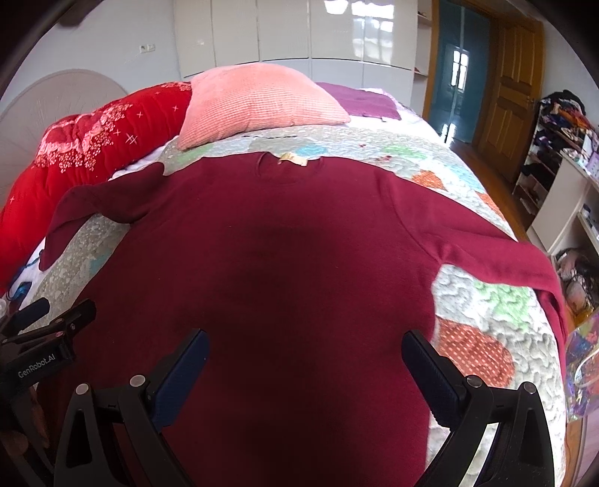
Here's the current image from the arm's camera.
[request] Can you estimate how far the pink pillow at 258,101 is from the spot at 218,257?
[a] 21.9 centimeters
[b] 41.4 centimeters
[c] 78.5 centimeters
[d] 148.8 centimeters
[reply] [b]
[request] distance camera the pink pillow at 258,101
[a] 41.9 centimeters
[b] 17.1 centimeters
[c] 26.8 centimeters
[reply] [a]
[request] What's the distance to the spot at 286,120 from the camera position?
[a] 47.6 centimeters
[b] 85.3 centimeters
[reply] [a]
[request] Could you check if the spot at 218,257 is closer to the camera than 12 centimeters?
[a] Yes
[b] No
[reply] [b]
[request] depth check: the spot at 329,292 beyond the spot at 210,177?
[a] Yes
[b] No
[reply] [b]
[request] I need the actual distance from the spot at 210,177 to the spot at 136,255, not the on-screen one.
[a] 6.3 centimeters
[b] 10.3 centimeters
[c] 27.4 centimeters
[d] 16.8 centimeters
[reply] [d]
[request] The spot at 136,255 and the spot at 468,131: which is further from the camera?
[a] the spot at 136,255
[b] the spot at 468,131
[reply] [b]
